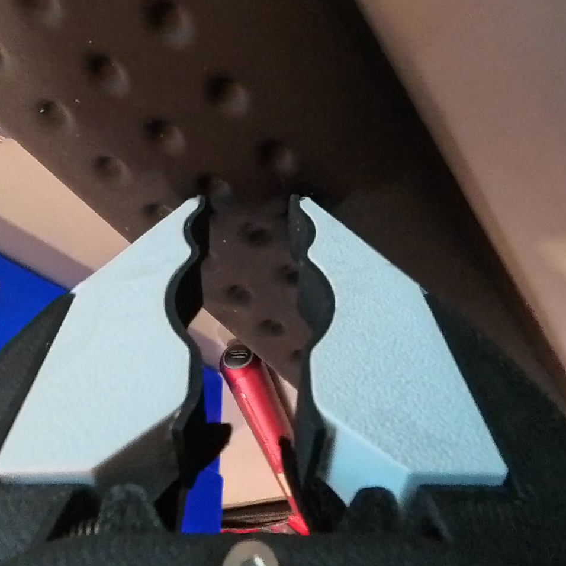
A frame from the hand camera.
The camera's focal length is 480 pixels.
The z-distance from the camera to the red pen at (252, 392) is 0.23 meters.
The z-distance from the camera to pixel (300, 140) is 0.13 meters.
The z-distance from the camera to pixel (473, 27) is 0.13 meters.
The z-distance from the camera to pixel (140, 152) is 0.13 meters.
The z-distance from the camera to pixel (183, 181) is 0.14 meters.
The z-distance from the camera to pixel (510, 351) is 0.19 meters.
